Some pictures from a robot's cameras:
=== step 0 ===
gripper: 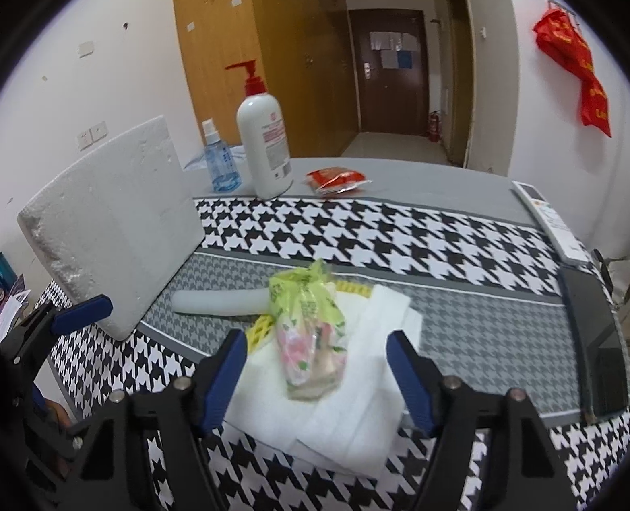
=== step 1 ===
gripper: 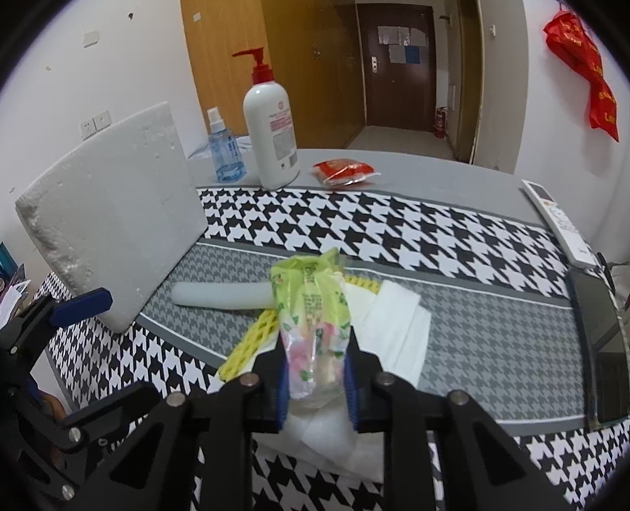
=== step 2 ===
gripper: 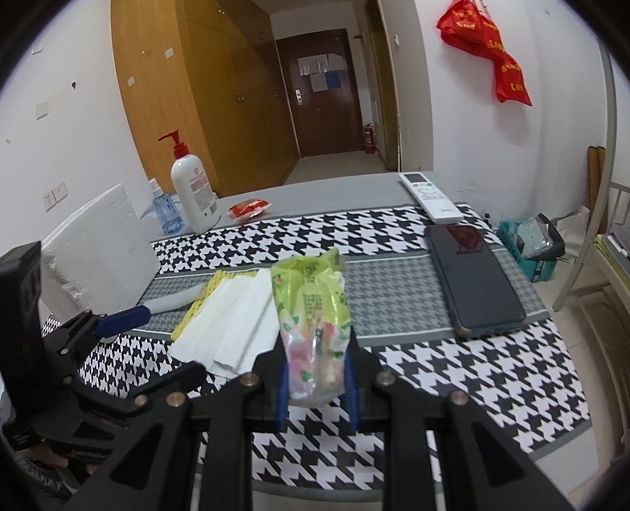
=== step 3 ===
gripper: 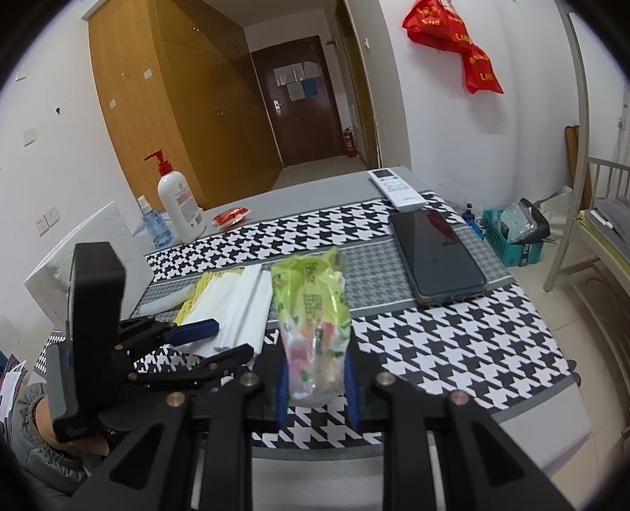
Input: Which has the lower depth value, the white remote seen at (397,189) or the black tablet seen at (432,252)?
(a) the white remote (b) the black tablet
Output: b
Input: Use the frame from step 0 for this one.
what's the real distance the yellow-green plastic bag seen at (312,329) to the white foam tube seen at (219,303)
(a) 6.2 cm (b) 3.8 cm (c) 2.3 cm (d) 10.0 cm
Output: d
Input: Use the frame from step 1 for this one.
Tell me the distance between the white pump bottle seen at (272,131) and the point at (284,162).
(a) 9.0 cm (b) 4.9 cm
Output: b
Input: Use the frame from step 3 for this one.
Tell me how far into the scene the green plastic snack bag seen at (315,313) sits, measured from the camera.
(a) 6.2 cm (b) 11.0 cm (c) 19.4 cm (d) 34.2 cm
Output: b
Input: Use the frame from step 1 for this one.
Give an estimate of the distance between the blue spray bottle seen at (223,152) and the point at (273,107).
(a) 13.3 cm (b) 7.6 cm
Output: a
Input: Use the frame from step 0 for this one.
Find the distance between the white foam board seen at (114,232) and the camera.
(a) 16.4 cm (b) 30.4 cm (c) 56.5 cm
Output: a
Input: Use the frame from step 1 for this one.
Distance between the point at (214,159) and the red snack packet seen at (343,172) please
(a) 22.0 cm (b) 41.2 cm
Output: a
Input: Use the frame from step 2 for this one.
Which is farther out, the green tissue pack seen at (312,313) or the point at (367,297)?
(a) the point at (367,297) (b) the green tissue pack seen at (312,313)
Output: a
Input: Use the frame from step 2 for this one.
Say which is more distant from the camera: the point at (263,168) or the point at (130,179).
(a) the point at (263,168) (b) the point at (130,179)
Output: a
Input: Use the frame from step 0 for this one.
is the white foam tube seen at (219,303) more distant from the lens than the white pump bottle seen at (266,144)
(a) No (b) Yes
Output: a
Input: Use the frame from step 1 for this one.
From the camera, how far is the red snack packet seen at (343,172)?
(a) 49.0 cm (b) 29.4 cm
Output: b
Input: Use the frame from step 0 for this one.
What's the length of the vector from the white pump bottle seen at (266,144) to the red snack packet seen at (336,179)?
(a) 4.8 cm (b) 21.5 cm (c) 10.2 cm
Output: c
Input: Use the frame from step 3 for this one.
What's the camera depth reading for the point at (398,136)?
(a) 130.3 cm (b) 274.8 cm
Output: a
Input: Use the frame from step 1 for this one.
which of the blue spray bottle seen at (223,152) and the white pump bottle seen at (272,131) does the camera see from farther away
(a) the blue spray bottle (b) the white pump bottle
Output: a
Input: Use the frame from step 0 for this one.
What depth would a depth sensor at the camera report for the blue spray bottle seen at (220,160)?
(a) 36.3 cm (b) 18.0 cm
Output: a
